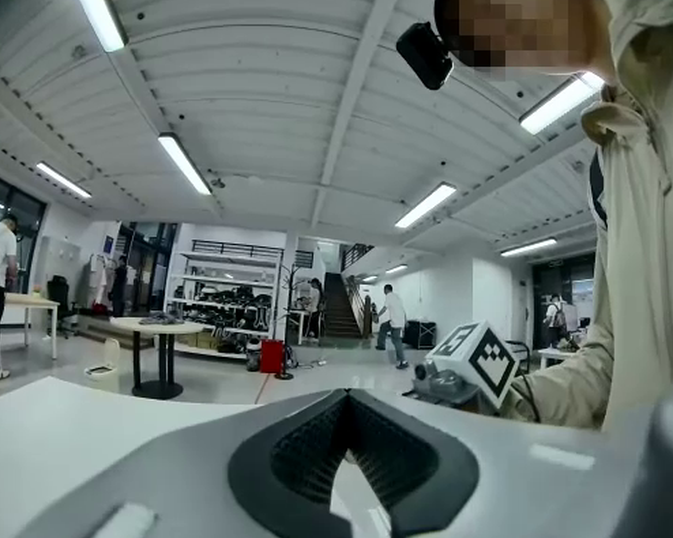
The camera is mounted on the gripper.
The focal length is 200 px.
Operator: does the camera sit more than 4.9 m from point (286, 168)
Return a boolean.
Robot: False
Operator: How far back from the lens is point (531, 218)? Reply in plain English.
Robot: Around 2.58 m.
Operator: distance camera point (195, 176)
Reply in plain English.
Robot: Maybe 2.02 m.
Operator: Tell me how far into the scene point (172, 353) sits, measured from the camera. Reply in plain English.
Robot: Roughly 1.67 m.
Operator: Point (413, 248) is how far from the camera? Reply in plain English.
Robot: Close to 4.21 m.
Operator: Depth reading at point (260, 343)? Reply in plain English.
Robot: Roughly 3.02 m.
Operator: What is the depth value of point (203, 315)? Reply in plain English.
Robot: 2.84 m.
